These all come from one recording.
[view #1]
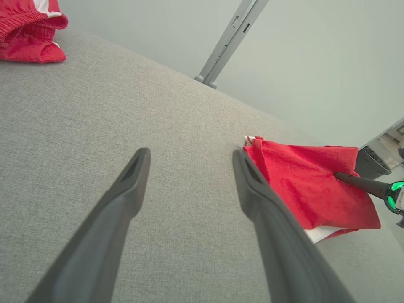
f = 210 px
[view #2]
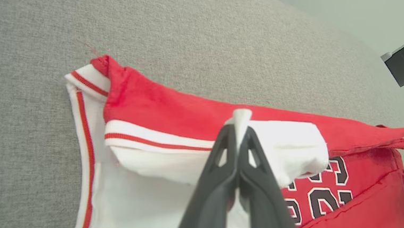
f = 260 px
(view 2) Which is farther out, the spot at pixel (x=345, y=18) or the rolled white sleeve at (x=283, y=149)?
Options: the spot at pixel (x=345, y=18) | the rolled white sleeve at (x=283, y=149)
the spot at pixel (x=345, y=18)

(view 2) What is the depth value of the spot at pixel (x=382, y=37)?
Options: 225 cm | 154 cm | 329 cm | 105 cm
105 cm

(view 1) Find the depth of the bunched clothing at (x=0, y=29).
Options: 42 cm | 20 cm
20 cm

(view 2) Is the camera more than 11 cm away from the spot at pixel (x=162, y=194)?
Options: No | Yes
Yes

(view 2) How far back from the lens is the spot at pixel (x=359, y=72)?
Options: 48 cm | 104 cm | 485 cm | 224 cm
48 cm

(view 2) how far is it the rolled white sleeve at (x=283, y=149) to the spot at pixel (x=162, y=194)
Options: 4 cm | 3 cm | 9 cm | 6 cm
9 cm

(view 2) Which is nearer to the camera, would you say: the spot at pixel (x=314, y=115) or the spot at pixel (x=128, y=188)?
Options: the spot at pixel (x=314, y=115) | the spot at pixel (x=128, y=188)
the spot at pixel (x=128, y=188)

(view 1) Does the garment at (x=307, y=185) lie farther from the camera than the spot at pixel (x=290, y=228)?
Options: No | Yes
Yes

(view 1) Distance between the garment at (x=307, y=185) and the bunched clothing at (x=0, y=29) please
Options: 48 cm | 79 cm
48 cm

